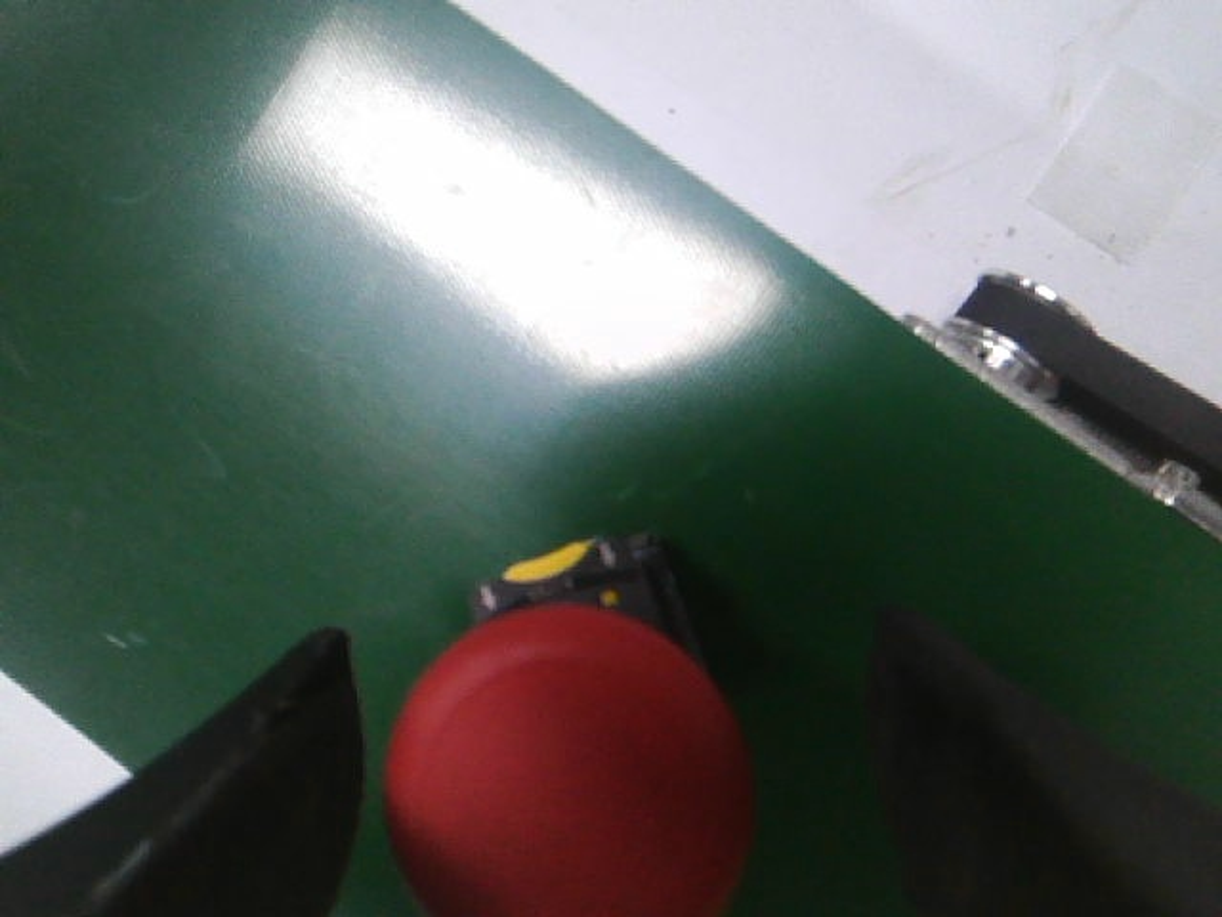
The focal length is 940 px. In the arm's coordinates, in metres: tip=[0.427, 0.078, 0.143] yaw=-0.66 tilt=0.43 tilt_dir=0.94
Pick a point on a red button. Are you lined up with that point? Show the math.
Red button: pixel (571, 774)
Spot straight below the gripper: (628, 694)
Error right in the picture: about -0.006 m
Error up in the picture: about -0.006 m
Picture right, in the arm's axes = (cos(yaw), sin(yaw)) = (cos(-0.66), sin(-0.66)) = (0.790, -0.613)
Picture up, in the arm's axes = (-sin(yaw), cos(yaw)) = (0.613, 0.790)
Move = error right * picture right + error up * picture up = -0.006 * (0.790, -0.613) + (-0.006) * (0.613, 0.790) = (-0.008, -0.001) m
Goal = tip + move = (0.427, 0.078) + (-0.008, -0.001) = (0.419, 0.077) m
Distance to move = sqrt((-0.008)^2 + (-0.001)^2) = 0.008 m
Lined up (within 0.02 m)? 0.008 < 0.02, so yes
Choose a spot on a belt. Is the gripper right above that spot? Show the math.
Belt: pixel (289, 344)
Spot straight below the gripper: (628, 694)
Error right in the picture: about -0.060 m
Error up in the picture: about 0.053 m
Picture right, in the arm's axes = (cos(yaw), sin(yaw)) = (cos(-0.66), sin(-0.66)) = (0.790, -0.613)
Picture up, in the arm's axes = (-sin(yaw), cos(yaw)) = (0.613, 0.790)
Move = error right * picture right + error up * picture up = -0.060 * (0.790, -0.613) + 0.053 * (0.613, 0.790) = (-0.015, 0.079) m
Goal = tip + move = (0.427, 0.078) + (-0.015, 0.079) = (0.412, 0.157) m
Distance to move = sqrt((-0.015)^2 + 0.079^2) = 0.080 m
Lined up (within 0.02 m)? 0.080 >= 0.02, so no
